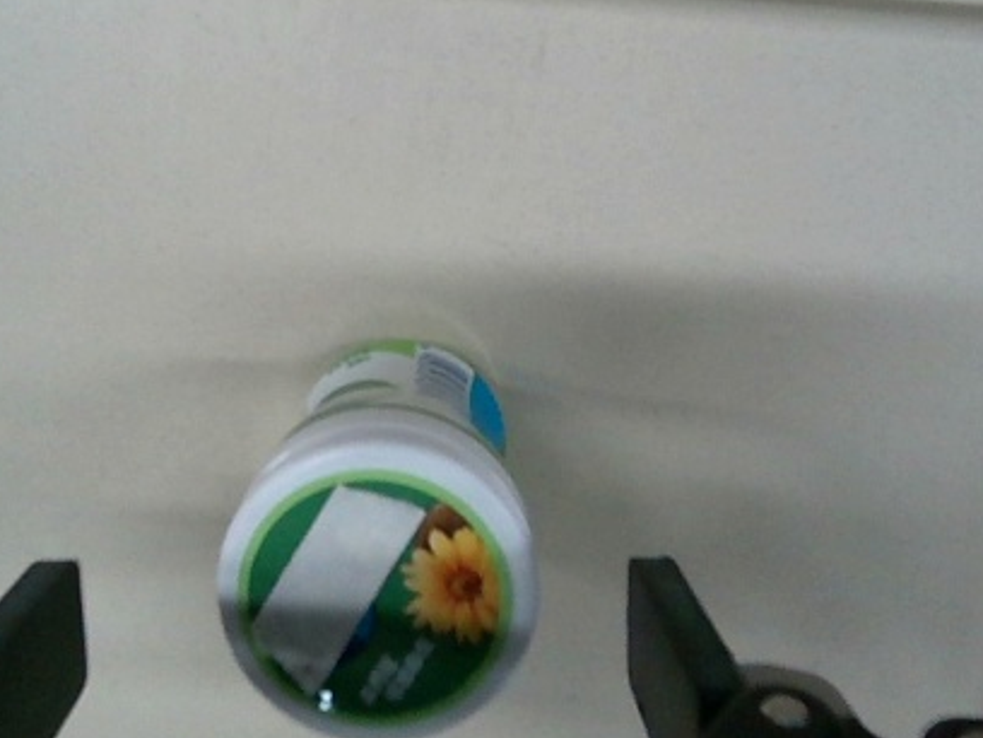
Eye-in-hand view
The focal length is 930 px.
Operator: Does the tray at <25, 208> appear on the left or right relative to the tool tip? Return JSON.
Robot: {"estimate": "left"}
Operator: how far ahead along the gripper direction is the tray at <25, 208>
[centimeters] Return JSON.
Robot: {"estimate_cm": 8.9}
